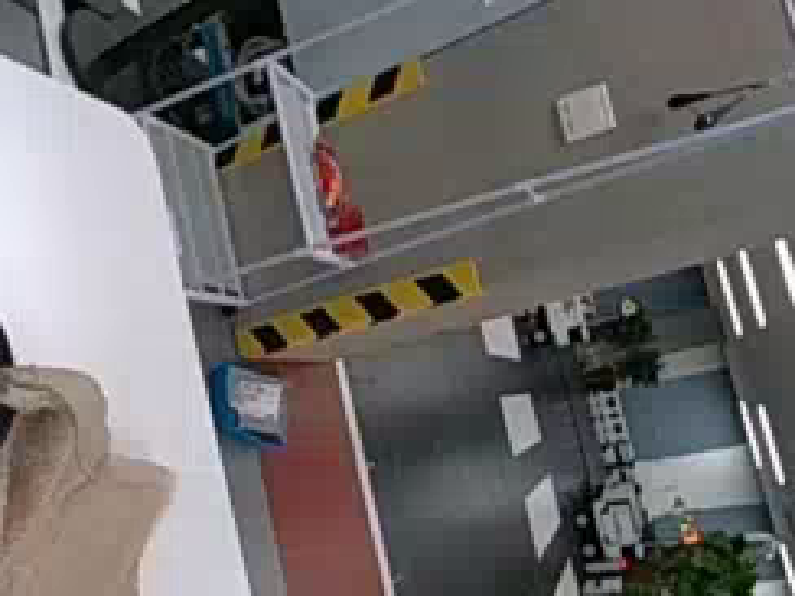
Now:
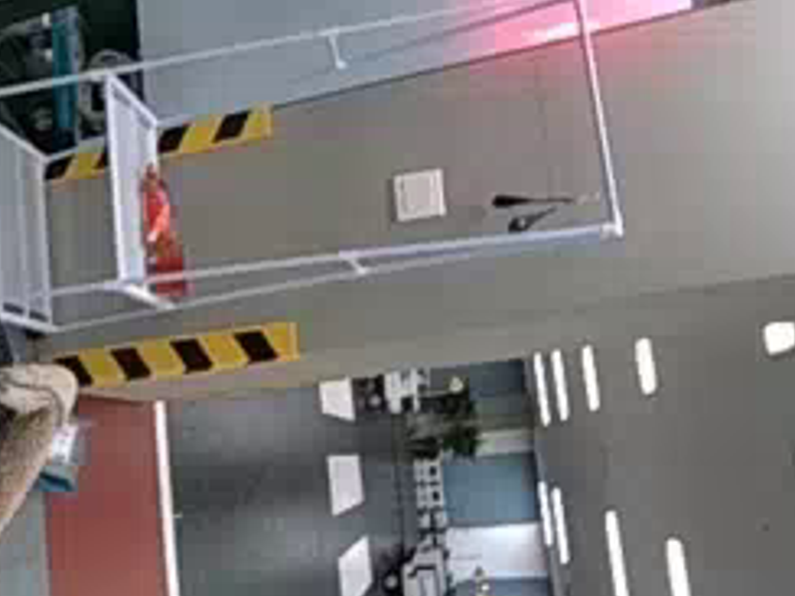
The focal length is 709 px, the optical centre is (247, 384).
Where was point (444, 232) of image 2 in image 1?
[621, 145]
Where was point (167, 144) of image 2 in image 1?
[326, 113]
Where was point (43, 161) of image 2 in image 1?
[213, 152]
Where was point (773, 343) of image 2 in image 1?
out of view
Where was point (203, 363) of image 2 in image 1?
[389, 312]
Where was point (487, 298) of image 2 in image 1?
[674, 202]
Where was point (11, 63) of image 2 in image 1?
[170, 70]
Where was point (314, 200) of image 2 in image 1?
[478, 138]
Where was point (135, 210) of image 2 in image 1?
[310, 179]
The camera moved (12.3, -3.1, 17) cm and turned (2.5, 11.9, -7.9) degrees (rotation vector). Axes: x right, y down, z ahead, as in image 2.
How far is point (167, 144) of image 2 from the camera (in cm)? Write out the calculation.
In image 1: (326, 113)
Lens distortion: small
With the camera's turn undone = (326, 113) rotated by (-2.5, -11.9, 7.9) degrees = (212, 153)
Disparity in x = 212 − 167 = 45 px
Pixels from centre = 212 − 247 = -35 px
Depth = (focal length × move right − pixels from centre × move ahead) ÷ disparity = (709 × 12.3 − (-35) × 17) ÷ 45 = (8720.7 − (-595)) ÷ 45 = 9315.7 ÷ 45 = 207.0 cm
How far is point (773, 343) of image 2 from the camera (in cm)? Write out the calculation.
In image 1: out of view, so can't triangulate
Estimated depth ≈ 330.9 cm
